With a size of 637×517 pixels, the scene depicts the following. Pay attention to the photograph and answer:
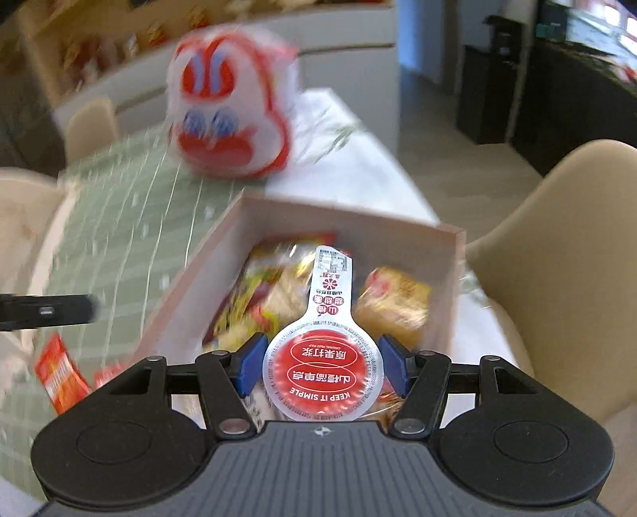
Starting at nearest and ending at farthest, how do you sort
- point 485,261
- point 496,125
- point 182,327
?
1. point 182,327
2. point 485,261
3. point 496,125

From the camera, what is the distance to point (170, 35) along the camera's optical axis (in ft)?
3.20

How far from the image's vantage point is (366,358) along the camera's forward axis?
127 mm

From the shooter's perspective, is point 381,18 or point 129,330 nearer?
point 129,330

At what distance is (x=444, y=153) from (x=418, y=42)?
5.666ft

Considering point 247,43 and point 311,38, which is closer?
point 247,43

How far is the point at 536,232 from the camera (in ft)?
1.44

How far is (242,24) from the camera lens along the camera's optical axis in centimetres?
88.8

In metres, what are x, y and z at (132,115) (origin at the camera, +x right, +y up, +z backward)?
(-0.893, 0.720, -1.052)

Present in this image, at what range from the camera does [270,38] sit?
25.9 centimetres

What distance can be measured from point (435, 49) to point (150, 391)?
132.75 inches

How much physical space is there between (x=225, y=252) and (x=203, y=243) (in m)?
0.03

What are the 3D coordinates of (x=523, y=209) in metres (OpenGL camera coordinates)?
(0.388, 0.114, -0.468)

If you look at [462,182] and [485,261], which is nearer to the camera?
[485,261]

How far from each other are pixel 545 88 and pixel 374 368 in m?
2.20

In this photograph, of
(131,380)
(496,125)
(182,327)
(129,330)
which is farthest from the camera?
(496,125)

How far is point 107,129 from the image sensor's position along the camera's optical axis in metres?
0.79

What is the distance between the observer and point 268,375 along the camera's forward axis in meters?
0.12

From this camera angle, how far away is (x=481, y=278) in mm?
591

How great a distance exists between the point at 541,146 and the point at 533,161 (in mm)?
155

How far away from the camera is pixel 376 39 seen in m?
1.02

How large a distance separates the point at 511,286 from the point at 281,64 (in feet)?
1.81

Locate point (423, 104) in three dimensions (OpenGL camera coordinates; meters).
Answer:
(0.943, 1.526, -2.353)
